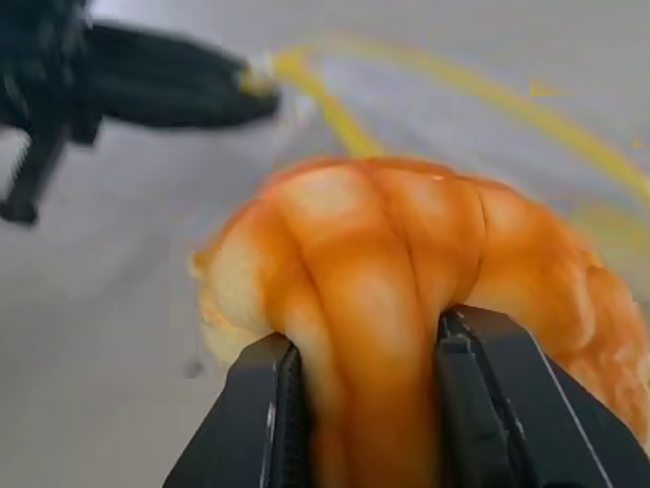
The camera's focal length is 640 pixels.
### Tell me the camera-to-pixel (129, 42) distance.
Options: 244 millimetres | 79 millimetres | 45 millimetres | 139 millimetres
244 millimetres

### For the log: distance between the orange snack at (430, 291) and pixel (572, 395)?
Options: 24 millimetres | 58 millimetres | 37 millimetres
24 millimetres

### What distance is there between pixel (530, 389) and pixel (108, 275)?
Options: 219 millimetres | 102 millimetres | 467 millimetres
219 millimetres

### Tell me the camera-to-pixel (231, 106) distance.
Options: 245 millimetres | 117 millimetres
245 millimetres

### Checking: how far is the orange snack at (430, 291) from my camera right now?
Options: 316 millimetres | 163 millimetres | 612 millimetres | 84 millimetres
84 millimetres

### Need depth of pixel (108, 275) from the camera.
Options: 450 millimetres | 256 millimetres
256 millimetres

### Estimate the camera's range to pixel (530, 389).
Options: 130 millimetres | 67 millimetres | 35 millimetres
67 millimetres

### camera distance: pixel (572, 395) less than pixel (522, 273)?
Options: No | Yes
Yes

